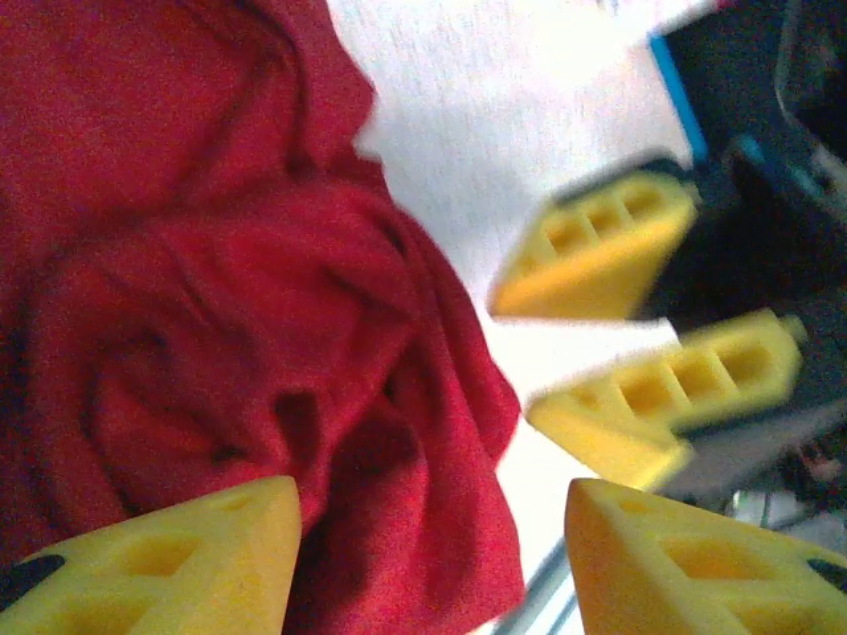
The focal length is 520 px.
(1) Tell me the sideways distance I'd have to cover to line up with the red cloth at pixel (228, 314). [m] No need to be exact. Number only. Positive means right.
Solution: -0.06
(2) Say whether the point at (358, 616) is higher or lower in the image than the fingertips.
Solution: lower
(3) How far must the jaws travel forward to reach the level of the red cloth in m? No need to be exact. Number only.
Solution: 0.07
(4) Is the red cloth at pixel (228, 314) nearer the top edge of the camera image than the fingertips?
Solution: yes
